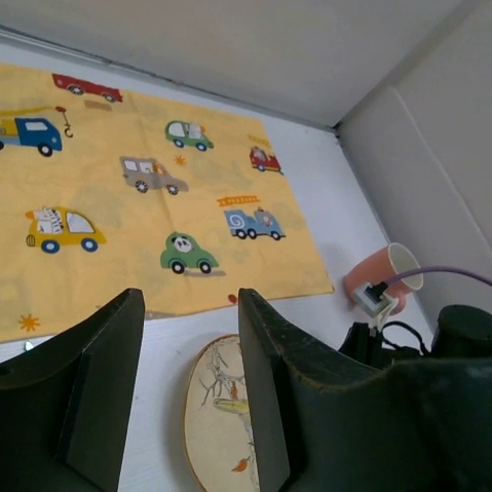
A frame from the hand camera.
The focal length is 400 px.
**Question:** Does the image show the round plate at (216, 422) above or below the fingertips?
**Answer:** below

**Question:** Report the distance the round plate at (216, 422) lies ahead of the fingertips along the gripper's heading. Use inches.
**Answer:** around 1.9 in

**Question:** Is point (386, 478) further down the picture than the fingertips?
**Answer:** yes

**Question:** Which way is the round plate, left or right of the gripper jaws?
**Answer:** right

